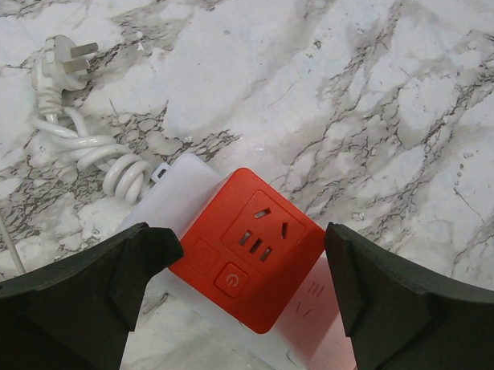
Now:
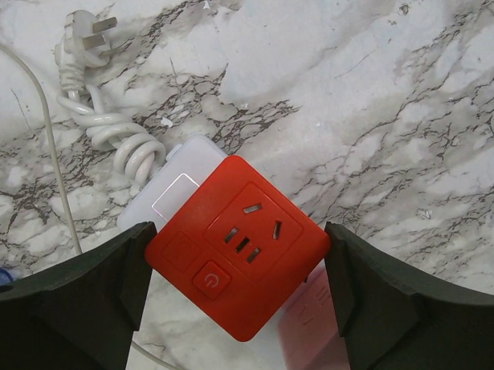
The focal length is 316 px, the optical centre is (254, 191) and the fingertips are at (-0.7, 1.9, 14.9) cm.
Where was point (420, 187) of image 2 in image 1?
[351, 194]
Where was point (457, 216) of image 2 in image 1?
[384, 214]
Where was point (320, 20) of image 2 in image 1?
[248, 56]
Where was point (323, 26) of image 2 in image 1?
[251, 61]
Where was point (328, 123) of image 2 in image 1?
[267, 147]
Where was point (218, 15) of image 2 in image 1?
[152, 56]
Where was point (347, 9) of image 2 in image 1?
[270, 45]
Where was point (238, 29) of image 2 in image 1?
[173, 68]
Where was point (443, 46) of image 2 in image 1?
[352, 73]
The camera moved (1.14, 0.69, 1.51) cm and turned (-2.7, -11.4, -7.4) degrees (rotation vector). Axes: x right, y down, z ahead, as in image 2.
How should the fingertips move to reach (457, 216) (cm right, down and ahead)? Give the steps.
Match in image 1: (384, 214)
Lens distortion: small
With the camera's turn undone = (384, 214) rotated by (2.7, 11.4, 7.4) degrees = (461, 223)
Shift in y = 223 - 216 = 7 px, too small to triangulate
Depth by eye: about 22.2 cm
Right of the camera: about 14.5 cm
Down from the camera: about 1.8 cm
Offset = (right, down, depth) - fingertips = (14.5, 1.8, 22.2) - (-0.7, 1.9, 14.9) = (15.2, -0.1, 7.3) cm
Would closing now pinch that exact spot? no
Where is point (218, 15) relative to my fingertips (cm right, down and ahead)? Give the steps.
Match in image 1: (152, 56)
Lens distortion: small
With the camera's turn undone = (152, 56) rotated by (2.7, 11.4, 7.4) degrees = (235, 36)
Shift in y = 36 - 15 = 21 px
Pixels from centre = 36 - 191 = -155 px
Depth = (focal length * move down - pixels from centre * move ahead) / shift = (316 * 0.69 - (-155) * 1.51) / 21 = (218.04 - (-234.05)) / 21 = 452.09 / 21 = 21.5 cm
Right of the camera = (x - centre x) * depth / focal length = (218 - 254) * 21.5 / 316 = -2.4 cm
Down from the camera = (y - centre y) * depth / focal length = (15 - 191) * 21.5 / 316 = -12.0 cm
Offset = (right, down, depth) - fingertips = (-2.4, -12.0, 21.5) - (-0.7, 1.9, 14.9) = (-1.7, -13.9, 6.6) cm
Would closing now pinch that exact spot? no
